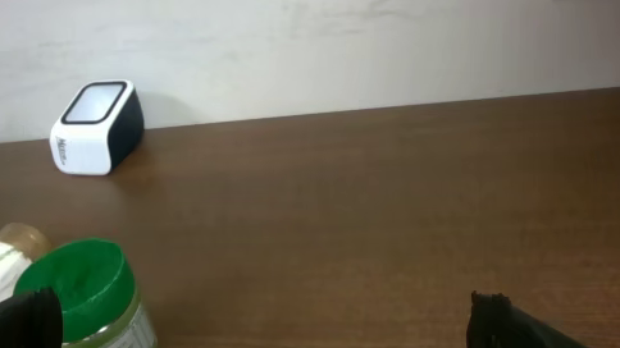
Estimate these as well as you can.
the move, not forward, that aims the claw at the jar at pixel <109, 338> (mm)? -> left: 84 and down: 122
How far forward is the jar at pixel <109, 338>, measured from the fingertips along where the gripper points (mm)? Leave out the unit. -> 106
